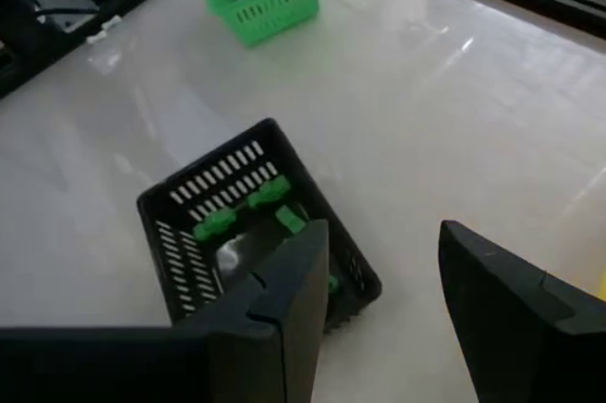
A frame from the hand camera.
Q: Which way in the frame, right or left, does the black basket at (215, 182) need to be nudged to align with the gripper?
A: Right
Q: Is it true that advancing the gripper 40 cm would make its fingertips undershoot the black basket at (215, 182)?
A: No
